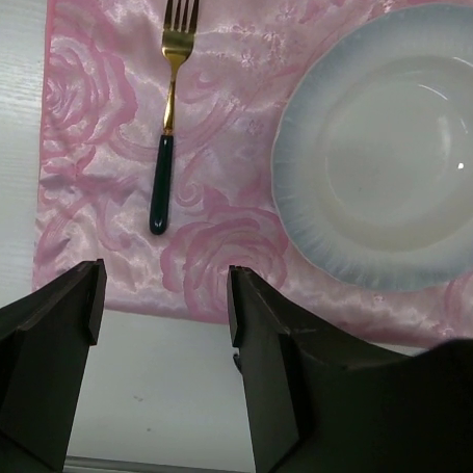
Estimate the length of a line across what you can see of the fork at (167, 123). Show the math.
Actual span ≈ 16.4 cm
Endpoints: (155, 234), (180, 20)
Span in the image = √((180 − 155)² + (234 − 20)²) = 215 px
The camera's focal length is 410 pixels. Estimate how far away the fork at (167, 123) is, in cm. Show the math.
Distance = focal length × actual span ÷ span in the image = 410 × 16.4 ÷ 215 = 31.3 cm
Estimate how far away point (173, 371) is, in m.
0.395
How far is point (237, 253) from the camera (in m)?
0.349
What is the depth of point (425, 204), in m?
0.339
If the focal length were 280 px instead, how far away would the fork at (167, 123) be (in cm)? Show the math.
Distance = focal length × actual span ÷ span in the image = 280 × 16.4 ÷ 215 = 21.4 cm
